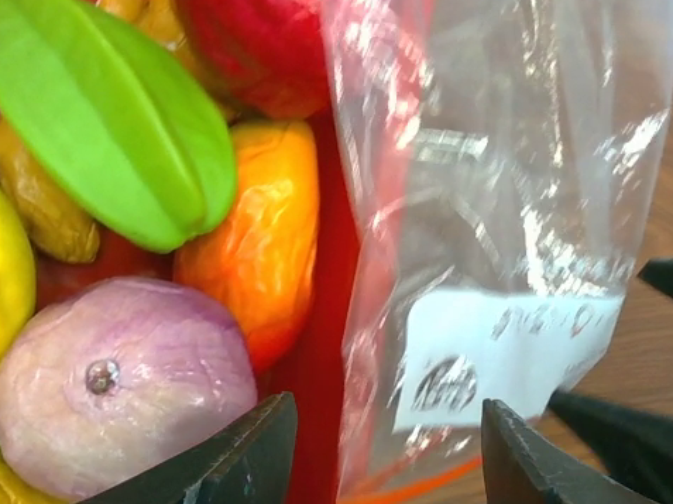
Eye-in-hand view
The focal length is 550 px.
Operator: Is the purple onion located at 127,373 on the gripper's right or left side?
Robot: Measured against the claw, the purple onion located at 127,373 lies left.
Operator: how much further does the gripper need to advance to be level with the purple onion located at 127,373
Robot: Measured along the approach axis, the fingertips are short of the purple onion located at 127,373 by 0.6 inches.
